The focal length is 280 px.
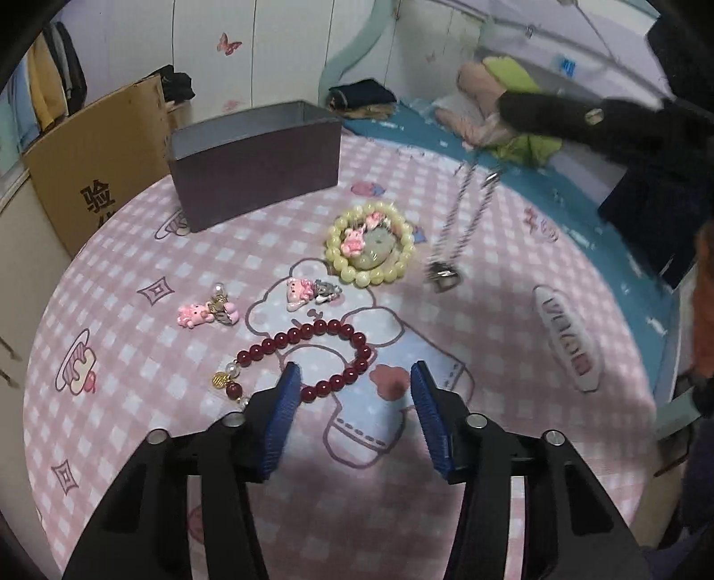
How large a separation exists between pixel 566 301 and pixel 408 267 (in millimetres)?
148

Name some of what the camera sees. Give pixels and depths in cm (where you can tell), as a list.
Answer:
- tabletop (491, 312): 17.5 cm
- silver necklace (446, 277)

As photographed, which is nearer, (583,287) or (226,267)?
(226,267)

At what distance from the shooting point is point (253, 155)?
0.578ft

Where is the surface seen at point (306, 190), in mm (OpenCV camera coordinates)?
(-47, -98, 232)

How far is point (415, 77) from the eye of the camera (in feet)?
4.383

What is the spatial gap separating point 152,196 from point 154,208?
0.029 metres

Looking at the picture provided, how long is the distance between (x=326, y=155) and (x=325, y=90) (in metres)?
1.439

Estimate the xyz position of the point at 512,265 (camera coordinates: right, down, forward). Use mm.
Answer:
(131, -29, 208)

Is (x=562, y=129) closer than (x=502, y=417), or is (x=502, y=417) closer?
(x=562, y=129)

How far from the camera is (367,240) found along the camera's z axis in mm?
191

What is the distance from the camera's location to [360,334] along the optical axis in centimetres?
15.1

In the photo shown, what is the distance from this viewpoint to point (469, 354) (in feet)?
0.508

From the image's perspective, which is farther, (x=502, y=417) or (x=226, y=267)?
(x=226, y=267)

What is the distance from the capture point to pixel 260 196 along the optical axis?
0.209 meters

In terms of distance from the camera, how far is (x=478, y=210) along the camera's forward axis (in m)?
0.253

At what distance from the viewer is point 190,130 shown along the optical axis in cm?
19.3

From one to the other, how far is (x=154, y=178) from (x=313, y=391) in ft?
2.745
